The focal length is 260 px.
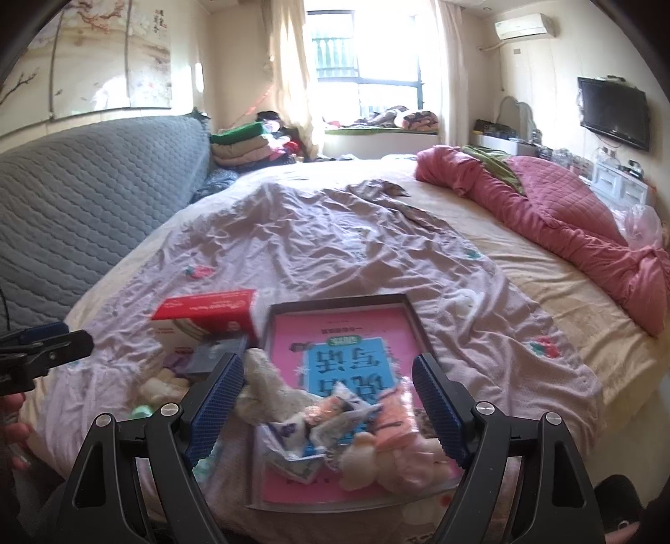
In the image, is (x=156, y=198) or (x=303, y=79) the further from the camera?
(x=303, y=79)

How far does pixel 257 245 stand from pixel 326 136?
2530mm

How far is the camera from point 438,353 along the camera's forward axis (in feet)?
1.089

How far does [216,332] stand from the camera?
0.335 m

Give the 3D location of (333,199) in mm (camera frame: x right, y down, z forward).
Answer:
(11, -320, 912)

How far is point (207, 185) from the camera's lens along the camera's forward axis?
1.392 m

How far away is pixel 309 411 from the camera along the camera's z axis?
228mm

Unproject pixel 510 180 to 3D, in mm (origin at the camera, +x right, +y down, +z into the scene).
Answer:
(741, -436, 806)

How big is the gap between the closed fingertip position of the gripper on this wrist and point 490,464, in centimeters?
9.3

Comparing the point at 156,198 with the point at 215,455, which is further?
the point at 156,198

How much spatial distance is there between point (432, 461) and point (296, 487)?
13.7 centimetres

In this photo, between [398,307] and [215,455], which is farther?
[398,307]

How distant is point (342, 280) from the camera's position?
19.29 inches

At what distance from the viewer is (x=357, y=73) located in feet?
8.622

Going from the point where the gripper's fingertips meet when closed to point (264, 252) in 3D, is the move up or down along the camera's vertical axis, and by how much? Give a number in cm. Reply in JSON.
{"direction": "up", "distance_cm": 12.2}

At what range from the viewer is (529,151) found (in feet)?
5.734

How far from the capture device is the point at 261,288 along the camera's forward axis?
0.515 meters

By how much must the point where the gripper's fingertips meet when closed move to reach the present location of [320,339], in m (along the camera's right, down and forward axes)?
(-0.015, 0.041, 0.250)

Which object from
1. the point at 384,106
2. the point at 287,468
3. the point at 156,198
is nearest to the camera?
the point at 287,468

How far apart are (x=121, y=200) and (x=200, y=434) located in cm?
109.8

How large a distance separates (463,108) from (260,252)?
121.57 inches

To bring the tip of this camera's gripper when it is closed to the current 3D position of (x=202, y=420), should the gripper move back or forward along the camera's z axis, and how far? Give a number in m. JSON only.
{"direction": "back", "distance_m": 0.059}

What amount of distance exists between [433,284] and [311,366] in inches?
10.76

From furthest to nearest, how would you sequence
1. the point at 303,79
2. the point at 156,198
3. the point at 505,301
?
the point at 303,79 > the point at 156,198 > the point at 505,301

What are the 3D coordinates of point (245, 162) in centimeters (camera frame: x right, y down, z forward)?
(-63.8, -93.7, 172.2)

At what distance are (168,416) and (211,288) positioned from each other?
1.681 ft

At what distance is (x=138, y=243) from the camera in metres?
0.833
